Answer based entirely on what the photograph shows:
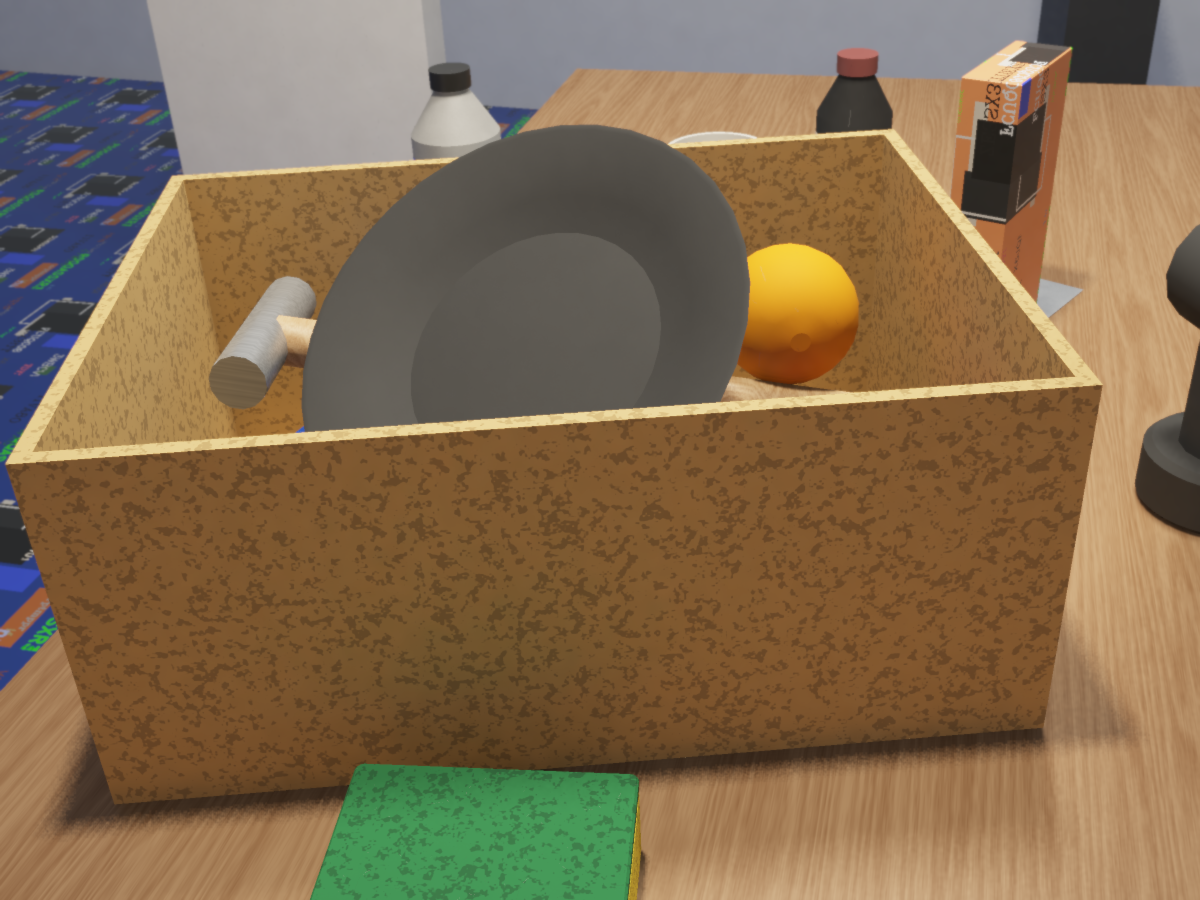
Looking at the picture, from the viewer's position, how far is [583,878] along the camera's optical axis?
1.565 ft

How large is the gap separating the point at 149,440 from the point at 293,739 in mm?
168

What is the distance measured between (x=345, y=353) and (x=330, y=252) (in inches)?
4.90

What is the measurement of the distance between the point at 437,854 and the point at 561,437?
0.518 ft

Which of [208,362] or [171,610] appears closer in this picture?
[171,610]

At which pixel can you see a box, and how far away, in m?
[1011, 152], 0.798 m

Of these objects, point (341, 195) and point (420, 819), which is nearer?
point (420, 819)

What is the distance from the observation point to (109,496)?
1.615 ft

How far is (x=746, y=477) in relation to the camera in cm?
50.8

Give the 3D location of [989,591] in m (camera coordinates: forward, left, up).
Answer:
(0.545, -0.157, -0.057)

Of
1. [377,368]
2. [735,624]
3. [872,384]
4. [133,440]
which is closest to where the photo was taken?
[735,624]

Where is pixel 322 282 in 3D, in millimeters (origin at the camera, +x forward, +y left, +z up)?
(769, 158, 96)

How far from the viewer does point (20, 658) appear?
5.303 ft

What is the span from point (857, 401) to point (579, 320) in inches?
6.81

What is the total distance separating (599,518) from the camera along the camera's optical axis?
51.3cm

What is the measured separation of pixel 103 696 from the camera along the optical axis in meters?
0.540

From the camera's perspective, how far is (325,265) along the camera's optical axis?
763 mm

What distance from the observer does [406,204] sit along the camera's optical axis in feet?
2.209
